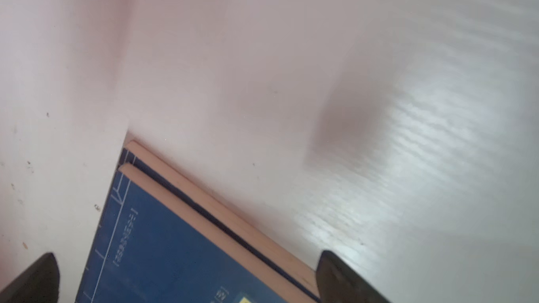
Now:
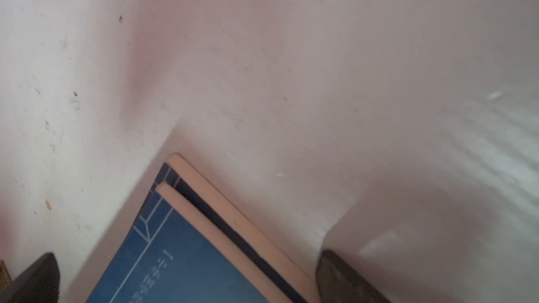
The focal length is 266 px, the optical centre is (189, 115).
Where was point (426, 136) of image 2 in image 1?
[202, 165]
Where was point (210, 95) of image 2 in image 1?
[108, 156]
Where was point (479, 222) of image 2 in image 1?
[232, 202]
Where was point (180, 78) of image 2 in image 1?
[90, 147]
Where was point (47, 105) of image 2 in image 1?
[10, 172]
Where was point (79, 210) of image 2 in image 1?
[48, 244]
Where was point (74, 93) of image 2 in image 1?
[28, 163]
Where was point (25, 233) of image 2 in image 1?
[11, 272]
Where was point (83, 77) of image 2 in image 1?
[32, 151]
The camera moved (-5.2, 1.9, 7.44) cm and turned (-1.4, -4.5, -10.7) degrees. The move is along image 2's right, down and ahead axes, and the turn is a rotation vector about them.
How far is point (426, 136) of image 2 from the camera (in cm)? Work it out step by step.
Match in image 1: (202, 165)
Lens distortion: small
Corrected for the turn = (202, 165) rotated by (1.4, 4.5, 10.7) degrees = (214, 162)
Parallax in x = 214 - 426 = -212 px
Pixels from centre = 214 - 189 = 25 px
Depth = (focal length * move right - pixels from centre * move ahead) / parallax = (266 * (-5.2) - 25 * 7.44) / (-212) = (-1383.2 - 186) / (-212) = -1569.2 / (-212) = 7.4 cm
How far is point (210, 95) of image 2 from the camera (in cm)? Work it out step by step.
Match in image 1: (108, 156)
Lens distortion: small
Corrected for the turn = (108, 156) rotated by (1.4, 4.5, 10.7) degrees = (125, 135)
Parallax in x = 125 - 210 = -85 px
Pixels from centre = 125 - 189 = -64 px
Depth = (focal length * move right - pixels from centre * move ahead) / parallax = (266 * (-5.2) - (-64) * 7.44) / (-85) = (-1383.2 - (-476.16)) / (-85) = -907.04 / (-85) = 10.7 cm
